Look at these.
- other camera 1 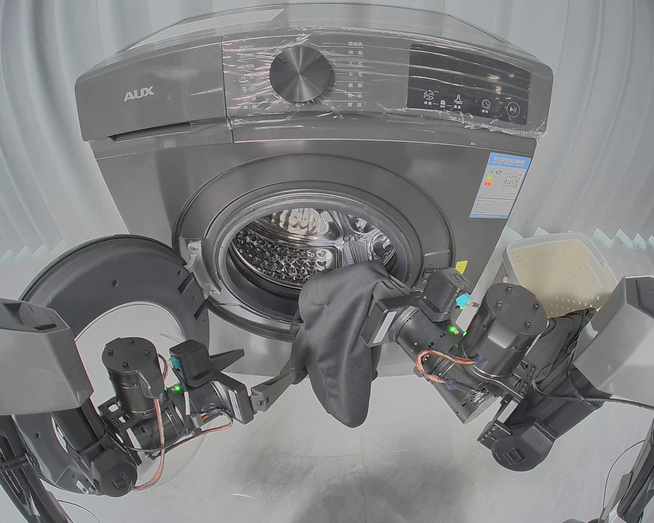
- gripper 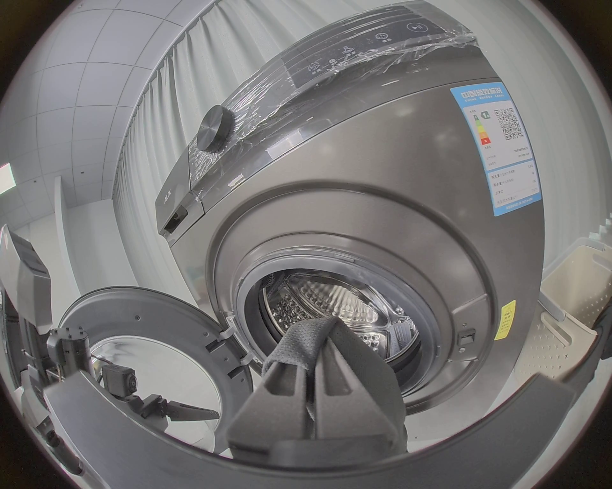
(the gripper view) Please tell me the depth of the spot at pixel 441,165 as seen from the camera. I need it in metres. 0.101 m
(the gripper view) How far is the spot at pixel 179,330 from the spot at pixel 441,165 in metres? 0.429 m
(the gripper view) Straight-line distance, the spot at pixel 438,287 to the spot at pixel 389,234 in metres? 0.078 m
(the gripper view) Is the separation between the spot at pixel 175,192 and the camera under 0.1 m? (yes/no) No
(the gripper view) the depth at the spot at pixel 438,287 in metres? 0.137 m
